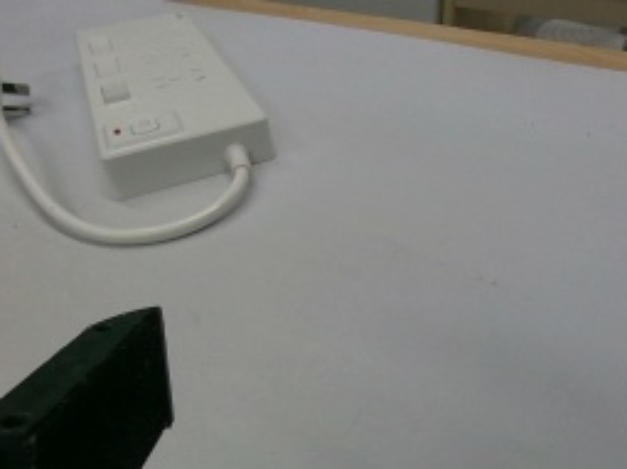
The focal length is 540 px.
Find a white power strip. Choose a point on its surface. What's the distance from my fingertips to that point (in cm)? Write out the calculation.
Where the fingertips would meet: pixel (393, 325), depth: about 11.2 cm
White power strip: pixel (175, 109), depth: about 29.0 cm
Ahead = object depth - fingertip depth = 29.0 - 11.2 = 17.8 cm
Right of the fingertips: about -10.4 cm
Down from the fingertips: about -10.7 cm
Distance = sqrt(ahead^2 + right^2 + down^2) = sqrt(17.8^2 + (-10.4)^2 + (-10.7)^2) = 23.2 cm
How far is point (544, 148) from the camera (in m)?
0.288
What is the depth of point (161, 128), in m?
0.271
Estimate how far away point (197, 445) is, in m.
0.167
